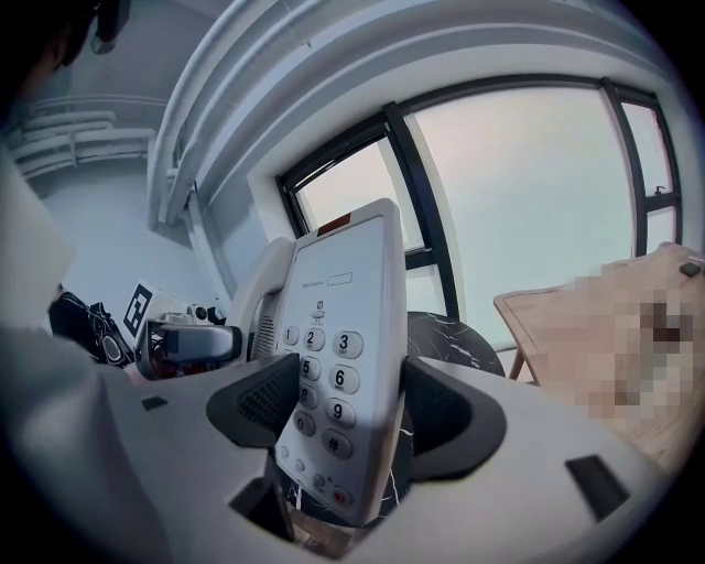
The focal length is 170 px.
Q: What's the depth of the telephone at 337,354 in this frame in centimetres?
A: about 8.7 cm
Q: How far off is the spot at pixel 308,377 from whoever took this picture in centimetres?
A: about 9.2 cm
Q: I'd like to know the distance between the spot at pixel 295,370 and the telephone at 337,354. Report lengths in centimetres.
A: about 2.9 cm
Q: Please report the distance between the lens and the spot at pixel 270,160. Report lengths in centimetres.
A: about 84.8 cm
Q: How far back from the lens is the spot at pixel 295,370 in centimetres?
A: about 8.9 cm
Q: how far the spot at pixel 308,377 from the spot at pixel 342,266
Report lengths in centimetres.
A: about 7.2 cm
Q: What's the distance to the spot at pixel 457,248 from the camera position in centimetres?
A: about 87.2 cm
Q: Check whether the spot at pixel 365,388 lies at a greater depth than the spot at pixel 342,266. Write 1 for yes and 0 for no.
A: 0
